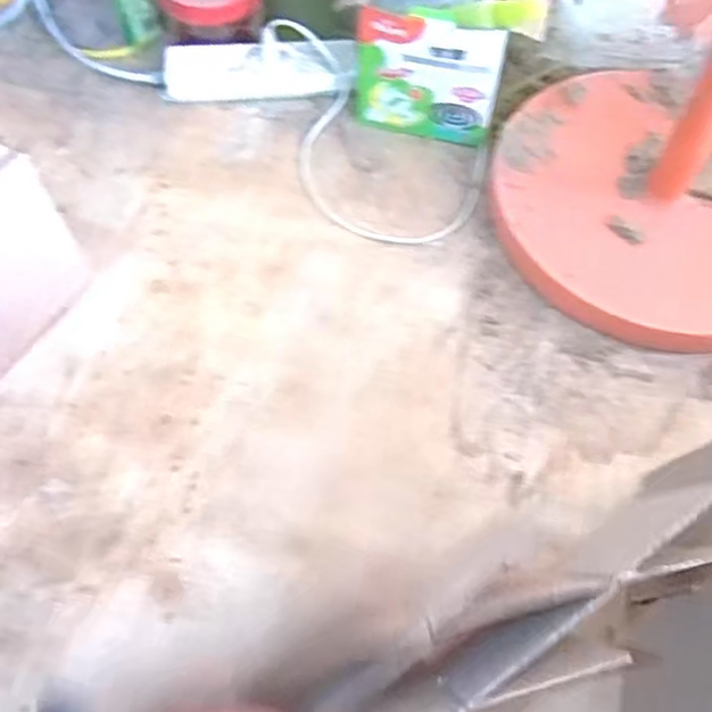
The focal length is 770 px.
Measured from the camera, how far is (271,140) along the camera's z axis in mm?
765

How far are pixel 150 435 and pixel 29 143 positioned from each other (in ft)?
1.153

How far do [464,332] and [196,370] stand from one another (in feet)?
0.744

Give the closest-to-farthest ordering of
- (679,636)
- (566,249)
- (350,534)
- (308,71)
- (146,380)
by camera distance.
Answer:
(679,636) → (350,534) → (146,380) → (566,249) → (308,71)

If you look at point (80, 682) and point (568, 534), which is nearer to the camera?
point (80, 682)

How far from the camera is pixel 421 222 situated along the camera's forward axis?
0.717 metres

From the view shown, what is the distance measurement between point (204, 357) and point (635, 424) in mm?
357

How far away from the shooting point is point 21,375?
0.625m

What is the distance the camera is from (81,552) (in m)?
0.549

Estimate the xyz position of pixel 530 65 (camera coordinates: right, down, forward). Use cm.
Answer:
(19.0, -31.5, 82.2)

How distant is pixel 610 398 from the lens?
2.081ft

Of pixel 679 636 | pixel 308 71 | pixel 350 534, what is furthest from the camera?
pixel 308 71

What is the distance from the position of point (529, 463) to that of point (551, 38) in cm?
47.3

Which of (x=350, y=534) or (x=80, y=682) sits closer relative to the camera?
(x=80, y=682)

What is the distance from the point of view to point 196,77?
781 millimetres

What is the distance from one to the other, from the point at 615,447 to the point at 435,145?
357mm

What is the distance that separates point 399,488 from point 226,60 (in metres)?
0.478

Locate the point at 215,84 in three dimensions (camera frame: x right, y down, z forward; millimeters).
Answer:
(-144, -278, 785)

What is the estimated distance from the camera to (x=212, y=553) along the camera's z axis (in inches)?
21.82

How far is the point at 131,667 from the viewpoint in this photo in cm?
50.9

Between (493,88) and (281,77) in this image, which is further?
(281,77)

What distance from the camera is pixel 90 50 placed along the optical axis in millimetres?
820

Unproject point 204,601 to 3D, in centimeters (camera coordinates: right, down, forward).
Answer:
(-10.4, 16.9, 53.6)
